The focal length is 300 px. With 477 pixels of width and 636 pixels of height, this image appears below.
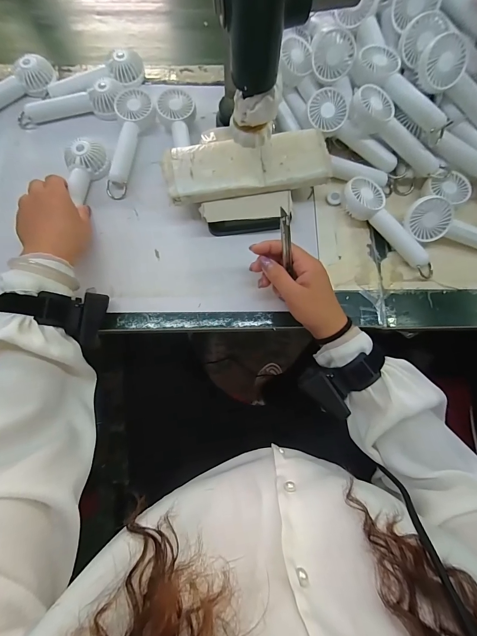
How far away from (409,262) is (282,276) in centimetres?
19.2

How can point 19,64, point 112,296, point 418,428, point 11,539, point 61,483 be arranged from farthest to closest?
1. point 19,64
2. point 112,296
3. point 418,428
4. point 61,483
5. point 11,539

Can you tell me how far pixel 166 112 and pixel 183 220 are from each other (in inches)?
6.51

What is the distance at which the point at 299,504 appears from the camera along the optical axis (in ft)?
0.828

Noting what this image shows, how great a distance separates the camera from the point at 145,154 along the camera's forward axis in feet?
1.479

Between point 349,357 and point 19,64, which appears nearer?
point 349,357

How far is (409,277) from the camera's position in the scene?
1.357 ft

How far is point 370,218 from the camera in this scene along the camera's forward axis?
1.369 ft

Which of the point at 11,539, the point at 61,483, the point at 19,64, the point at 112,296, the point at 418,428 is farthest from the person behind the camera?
the point at 19,64

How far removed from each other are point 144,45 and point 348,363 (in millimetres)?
627

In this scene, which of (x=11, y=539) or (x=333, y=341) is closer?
(x=11, y=539)

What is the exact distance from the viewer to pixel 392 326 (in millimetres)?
400

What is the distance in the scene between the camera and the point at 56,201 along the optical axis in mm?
365

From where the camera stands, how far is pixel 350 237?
1.400 feet

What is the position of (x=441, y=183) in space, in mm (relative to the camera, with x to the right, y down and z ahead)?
(280, -185, 419)

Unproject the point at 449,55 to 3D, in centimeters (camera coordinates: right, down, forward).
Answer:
(25.7, -31.9, 36.9)

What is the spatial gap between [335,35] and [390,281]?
345 millimetres

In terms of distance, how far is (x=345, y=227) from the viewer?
42.9 centimetres

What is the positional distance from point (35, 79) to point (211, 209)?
361 mm

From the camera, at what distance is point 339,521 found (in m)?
0.237

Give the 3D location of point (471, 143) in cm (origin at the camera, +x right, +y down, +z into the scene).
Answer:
(32.6, -24.4, 42.4)

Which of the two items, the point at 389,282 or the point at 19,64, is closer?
the point at 389,282

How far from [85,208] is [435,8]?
52.9cm
